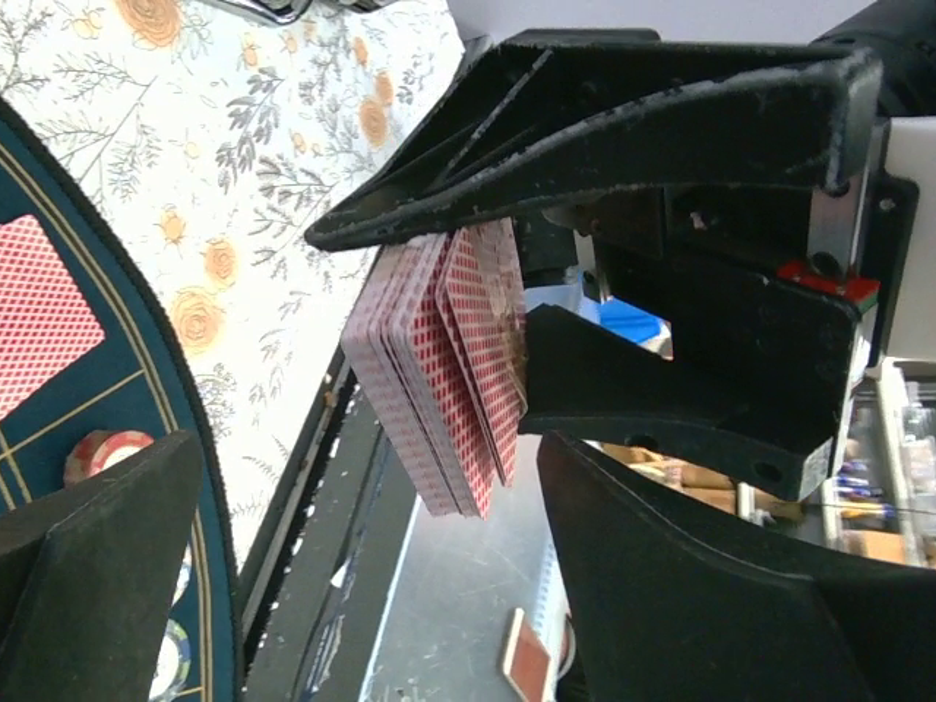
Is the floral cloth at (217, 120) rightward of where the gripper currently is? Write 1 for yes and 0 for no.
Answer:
0
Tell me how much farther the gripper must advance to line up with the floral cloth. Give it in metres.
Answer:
0.263 m.
